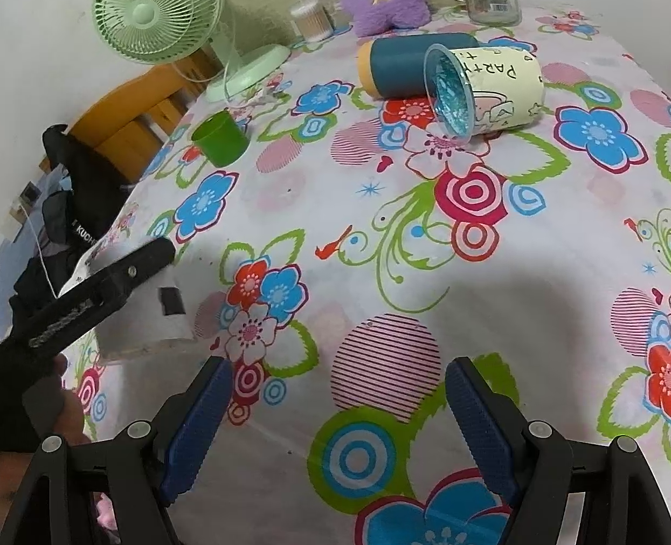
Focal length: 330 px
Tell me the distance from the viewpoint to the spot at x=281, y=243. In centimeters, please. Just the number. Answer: 24
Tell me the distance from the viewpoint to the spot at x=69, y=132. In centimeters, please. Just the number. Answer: 74
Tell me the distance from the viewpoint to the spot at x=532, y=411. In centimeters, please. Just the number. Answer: 12
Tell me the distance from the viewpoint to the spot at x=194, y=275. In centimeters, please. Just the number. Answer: 27
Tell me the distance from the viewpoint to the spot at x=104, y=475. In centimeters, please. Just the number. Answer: 5
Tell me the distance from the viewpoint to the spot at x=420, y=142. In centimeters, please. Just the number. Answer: 24
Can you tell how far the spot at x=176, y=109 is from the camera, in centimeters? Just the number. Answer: 68
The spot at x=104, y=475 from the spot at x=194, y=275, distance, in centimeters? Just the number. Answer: 23
